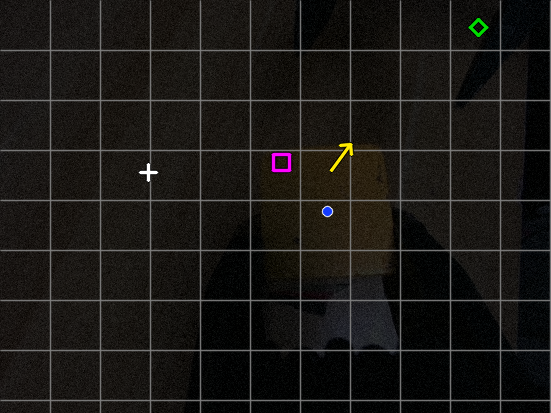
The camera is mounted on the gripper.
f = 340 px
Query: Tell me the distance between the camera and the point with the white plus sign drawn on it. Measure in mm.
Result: 259 mm.
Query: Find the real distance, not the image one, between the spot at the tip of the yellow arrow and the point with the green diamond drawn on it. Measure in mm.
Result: 168 mm.
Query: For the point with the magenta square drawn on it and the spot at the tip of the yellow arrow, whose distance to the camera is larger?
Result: The spot at the tip of the yellow arrow.
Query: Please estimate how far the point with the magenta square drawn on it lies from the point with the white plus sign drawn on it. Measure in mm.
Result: 177 mm.
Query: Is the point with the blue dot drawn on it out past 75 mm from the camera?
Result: Yes.
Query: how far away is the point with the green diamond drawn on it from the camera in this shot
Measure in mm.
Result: 300 mm.
